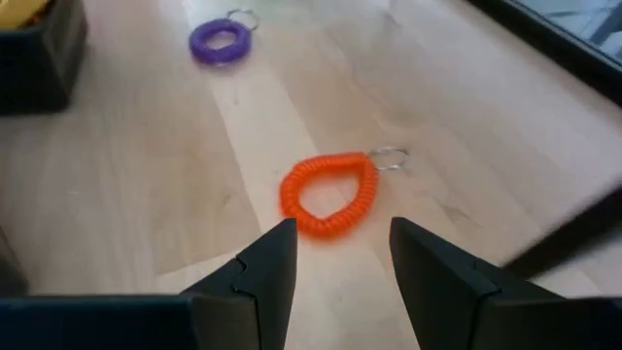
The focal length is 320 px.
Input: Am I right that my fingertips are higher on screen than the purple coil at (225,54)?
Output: no
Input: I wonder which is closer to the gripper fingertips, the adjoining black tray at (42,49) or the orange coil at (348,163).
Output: orange coil
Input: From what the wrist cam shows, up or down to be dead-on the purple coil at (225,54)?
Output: up
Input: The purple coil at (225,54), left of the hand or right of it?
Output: left
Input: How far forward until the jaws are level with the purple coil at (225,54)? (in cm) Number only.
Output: 15.9
